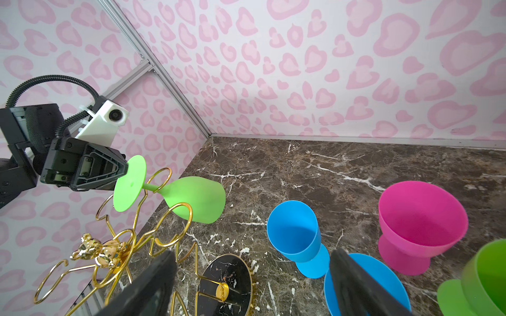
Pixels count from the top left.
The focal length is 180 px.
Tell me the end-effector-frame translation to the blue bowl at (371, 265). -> right: 149 millimetres, down: 119 millimetres, forward: 76 millimetres
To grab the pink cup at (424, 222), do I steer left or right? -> right
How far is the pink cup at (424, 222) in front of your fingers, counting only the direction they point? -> 133 millimetres
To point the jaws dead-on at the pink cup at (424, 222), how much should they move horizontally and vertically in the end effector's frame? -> right: 263 millimetres, down: 112 millimetres
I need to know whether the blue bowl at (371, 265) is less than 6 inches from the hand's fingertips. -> no
